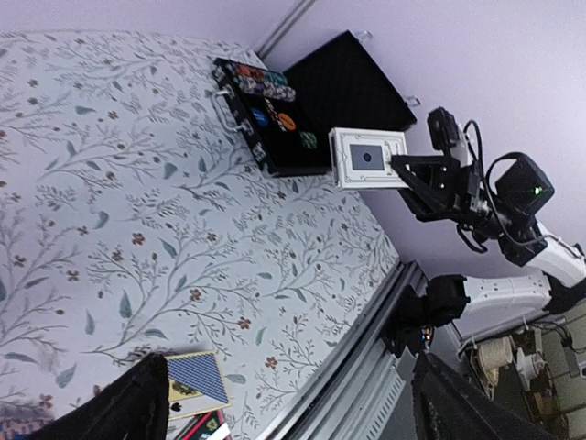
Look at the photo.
Operator: Estimate the camera's range to the point at (499,187). Roughly is fine.
Robot: Maybe 33 centimetres.
Operator: How far does the camera sit from the point at (298,245)? Roughly is fine.
Robot: The depth is 52 centimetres.
Operator: which one is more distant the point at (478,218) or the point at (52,293)
Robot: I'd go with the point at (478,218).
Operator: Is the point at (218,83) further away from the camera than the point at (205,251)?
Robot: yes
Operator: Give me the depth of the point at (168,251). Roughly is fine.
Robot: It's about 36 centimetres away.
Operator: Tell me how far it is between the point at (298,245) and the point at (205,251). Roughly is fine.
Robot: It comes to 17 centimetres.
